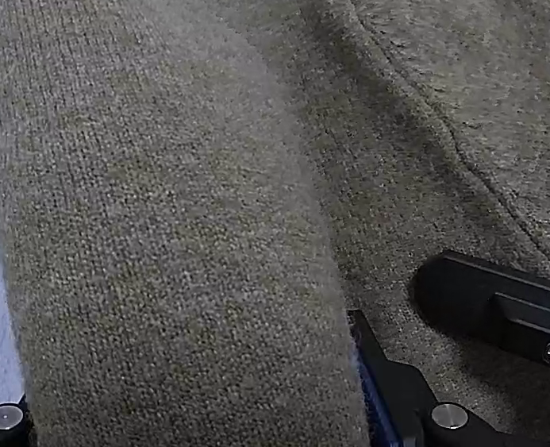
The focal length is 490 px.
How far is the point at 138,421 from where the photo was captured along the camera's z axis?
2.57 inches

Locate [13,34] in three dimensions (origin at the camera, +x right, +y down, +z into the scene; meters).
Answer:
(-0.052, -0.038, 0.083)

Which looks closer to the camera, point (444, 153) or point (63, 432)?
point (63, 432)

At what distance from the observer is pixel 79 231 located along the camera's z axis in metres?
0.07

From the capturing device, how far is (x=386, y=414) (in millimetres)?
82

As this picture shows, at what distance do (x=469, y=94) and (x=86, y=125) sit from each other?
0.10 meters

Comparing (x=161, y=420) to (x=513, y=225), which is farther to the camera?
(x=513, y=225)

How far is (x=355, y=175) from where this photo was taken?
130mm

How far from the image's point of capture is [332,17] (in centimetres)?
14.2

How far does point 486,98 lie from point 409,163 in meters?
0.03

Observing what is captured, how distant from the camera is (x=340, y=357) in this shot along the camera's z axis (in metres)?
0.09

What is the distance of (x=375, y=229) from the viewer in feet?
0.41

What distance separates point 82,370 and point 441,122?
10.4 cm

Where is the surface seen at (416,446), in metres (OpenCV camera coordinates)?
(0.025, 0.038, 0.075)

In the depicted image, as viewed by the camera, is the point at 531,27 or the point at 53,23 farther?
the point at 531,27

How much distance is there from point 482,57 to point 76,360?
5.13 inches

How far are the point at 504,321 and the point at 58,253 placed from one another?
89mm

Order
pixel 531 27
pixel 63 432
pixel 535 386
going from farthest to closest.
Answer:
pixel 531 27, pixel 535 386, pixel 63 432

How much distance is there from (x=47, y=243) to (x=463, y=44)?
0.12m

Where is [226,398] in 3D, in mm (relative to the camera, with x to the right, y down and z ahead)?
(-7, 26, 70)

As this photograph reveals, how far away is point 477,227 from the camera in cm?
11.7

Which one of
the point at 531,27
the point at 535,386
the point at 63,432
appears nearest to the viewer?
the point at 63,432

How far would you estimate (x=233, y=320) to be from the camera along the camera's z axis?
0.249ft
